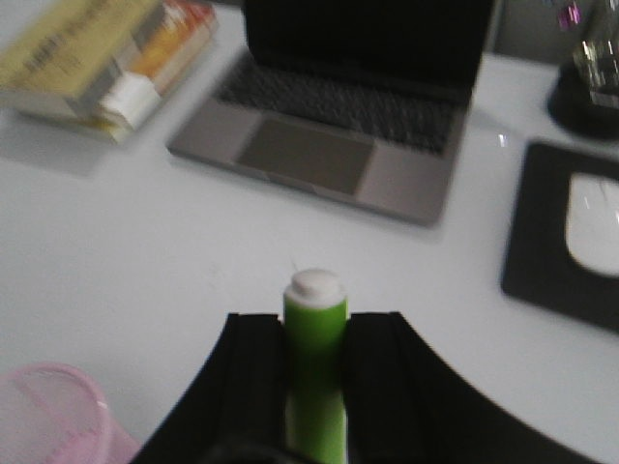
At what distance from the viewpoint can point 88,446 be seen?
327 mm

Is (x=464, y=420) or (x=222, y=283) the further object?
(x=222, y=283)

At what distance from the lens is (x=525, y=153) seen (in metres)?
0.515

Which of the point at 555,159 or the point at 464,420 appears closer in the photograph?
the point at 464,420

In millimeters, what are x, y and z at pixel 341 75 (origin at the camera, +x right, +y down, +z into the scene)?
(44, -180, 594)

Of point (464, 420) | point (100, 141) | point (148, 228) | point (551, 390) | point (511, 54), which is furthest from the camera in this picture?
point (511, 54)

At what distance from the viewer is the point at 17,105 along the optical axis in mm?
524

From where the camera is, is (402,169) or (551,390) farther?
(402,169)

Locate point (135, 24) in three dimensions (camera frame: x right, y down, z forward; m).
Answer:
(-0.199, -0.229, 0.561)

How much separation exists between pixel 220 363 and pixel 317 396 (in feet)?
0.095

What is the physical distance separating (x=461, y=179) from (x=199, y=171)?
0.276 metres

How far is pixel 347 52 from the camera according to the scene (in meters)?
0.589

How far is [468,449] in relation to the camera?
7.0 centimetres

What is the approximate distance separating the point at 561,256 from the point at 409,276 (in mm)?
136

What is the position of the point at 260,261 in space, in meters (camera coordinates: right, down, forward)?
(-0.042, 0.037, 0.436)

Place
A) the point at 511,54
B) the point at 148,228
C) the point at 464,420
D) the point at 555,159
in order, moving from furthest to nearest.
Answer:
1. the point at 511,54
2. the point at 555,159
3. the point at 148,228
4. the point at 464,420

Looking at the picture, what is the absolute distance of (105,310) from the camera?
408mm

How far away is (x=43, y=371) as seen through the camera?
27.3cm

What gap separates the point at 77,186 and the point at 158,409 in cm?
26.7

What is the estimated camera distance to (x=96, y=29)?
1.840ft

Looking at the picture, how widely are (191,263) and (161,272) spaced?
0.027 m

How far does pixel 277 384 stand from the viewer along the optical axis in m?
0.088

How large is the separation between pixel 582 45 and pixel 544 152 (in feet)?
0.441
